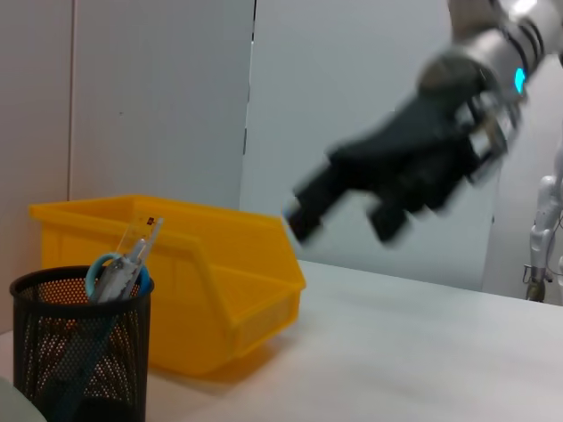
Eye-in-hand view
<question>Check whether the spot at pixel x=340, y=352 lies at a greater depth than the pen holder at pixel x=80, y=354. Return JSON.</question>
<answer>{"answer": true}</answer>
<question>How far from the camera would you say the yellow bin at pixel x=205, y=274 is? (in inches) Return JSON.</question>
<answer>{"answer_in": 16.3}</answer>
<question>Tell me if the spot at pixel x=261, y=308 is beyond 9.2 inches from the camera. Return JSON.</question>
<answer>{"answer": true}</answer>
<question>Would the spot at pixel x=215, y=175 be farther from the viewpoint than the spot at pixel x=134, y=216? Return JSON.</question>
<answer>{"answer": true}</answer>
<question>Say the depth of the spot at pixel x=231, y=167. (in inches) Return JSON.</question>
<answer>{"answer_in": 34.7}</answer>
